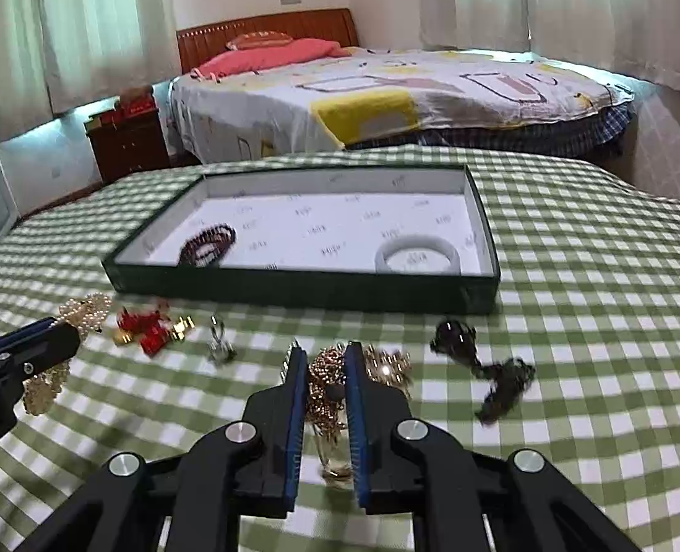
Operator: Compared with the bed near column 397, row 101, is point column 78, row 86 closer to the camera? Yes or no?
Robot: No
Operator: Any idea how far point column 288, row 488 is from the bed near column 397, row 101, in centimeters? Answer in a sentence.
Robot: The estimated distance from the bed near column 397, row 101 to point column 288, row 488 is 72.3 cm.
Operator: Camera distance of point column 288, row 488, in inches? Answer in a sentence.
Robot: The estimated depth of point column 288, row 488 from the camera is 2.6 in.
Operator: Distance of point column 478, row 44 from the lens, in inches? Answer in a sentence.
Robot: The range from the camera to point column 478, row 44 is 63.8 in.
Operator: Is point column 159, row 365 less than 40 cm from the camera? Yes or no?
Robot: Yes
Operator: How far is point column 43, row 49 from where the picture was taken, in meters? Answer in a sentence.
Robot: Point column 43, row 49 is at a depth of 1.468 m.
